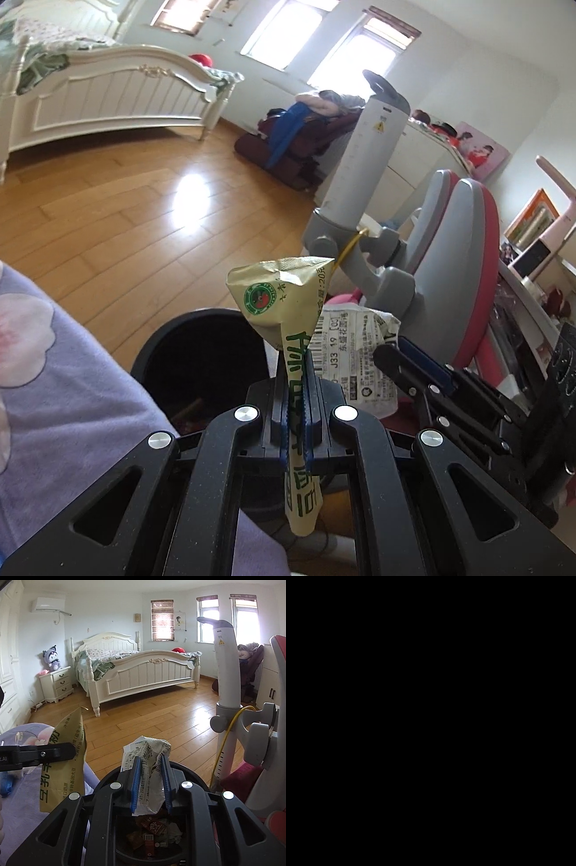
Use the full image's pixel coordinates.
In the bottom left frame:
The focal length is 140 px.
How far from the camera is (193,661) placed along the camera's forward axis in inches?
81.88

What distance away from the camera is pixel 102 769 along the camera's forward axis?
0.87 m

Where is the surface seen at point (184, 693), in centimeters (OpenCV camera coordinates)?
(67.1, -47.8, 208.1)

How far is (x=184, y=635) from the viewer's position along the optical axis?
3.01m

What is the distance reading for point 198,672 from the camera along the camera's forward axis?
2190mm

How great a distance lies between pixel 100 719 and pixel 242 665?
7.298ft

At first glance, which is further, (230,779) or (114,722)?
(114,722)

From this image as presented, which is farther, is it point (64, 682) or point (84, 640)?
point (84, 640)

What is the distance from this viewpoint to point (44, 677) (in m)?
1.96

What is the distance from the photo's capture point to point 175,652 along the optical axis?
1.78 metres

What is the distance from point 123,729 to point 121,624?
318.9 cm

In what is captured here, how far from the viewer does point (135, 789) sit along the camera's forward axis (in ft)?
0.25

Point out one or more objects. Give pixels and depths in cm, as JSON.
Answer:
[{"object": "white nightstand", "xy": [57, 685], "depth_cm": 215.5}, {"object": "black trash bin", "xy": [189, 773], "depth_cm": 30.1}, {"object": "white bed", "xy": [145, 677], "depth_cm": 173.3}, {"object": "wooden plank floor", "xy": [154, 716], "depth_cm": 147.0}]

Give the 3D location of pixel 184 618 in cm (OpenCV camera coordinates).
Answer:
(108.6, -286.8, 273.2)

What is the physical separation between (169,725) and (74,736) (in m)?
1.22

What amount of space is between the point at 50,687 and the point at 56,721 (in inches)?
40.03

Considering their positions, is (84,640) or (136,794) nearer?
(136,794)

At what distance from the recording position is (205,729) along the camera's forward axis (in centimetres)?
122.2
